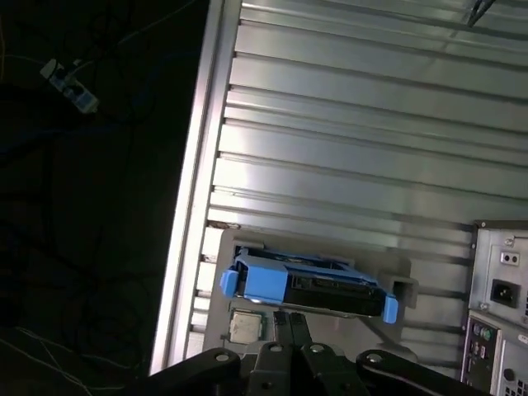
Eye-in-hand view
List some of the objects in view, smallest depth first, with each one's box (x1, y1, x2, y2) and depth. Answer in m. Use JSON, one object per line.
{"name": "blue hard drive caddy", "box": [220, 248, 398, 324], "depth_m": 0.213}
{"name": "square metal chip", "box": [229, 310, 263, 344], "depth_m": 0.348}
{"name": "white power strip", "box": [40, 59, 99, 114], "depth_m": 1.185}

